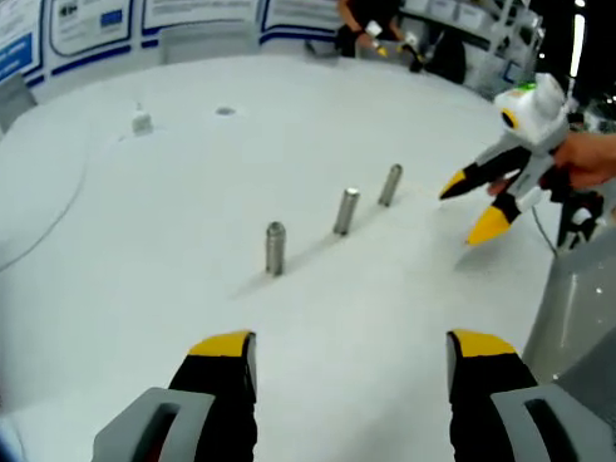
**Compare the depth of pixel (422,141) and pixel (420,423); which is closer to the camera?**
Pixel (420,423).

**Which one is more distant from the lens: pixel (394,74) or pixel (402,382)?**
Pixel (394,74).

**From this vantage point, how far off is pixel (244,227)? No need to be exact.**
274 mm.

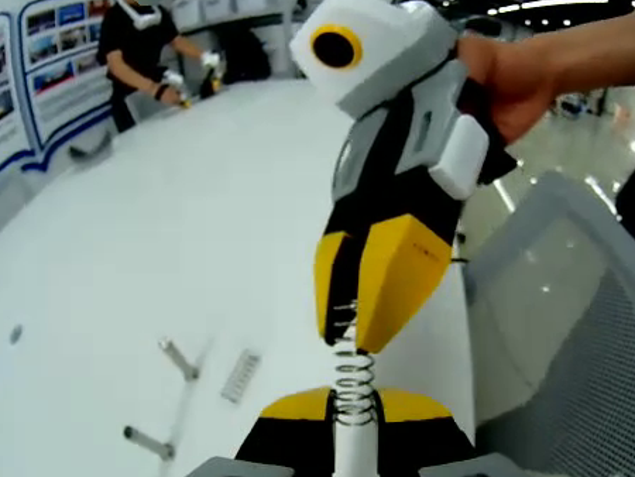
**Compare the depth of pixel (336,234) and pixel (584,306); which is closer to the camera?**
Pixel (336,234).

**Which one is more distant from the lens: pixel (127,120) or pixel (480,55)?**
Pixel (127,120).

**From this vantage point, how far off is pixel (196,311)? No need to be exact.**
302 mm.

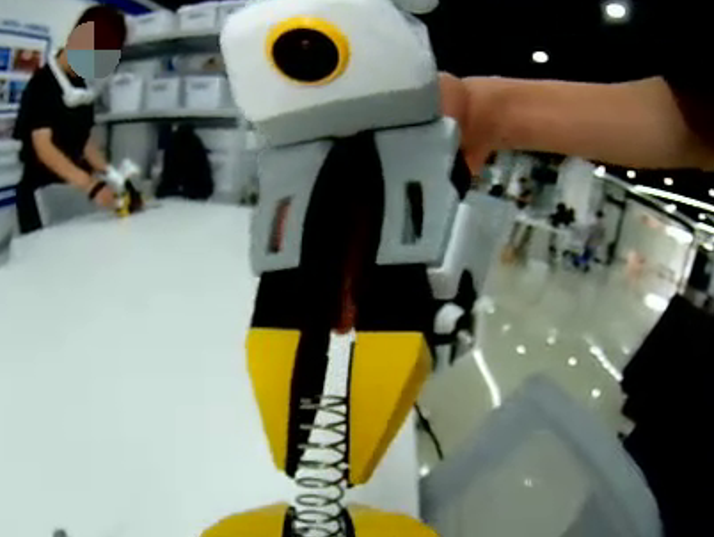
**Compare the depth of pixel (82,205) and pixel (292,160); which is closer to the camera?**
Pixel (292,160).

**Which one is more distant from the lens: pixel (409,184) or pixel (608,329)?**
Pixel (608,329).

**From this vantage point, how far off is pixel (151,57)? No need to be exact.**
2284 mm.

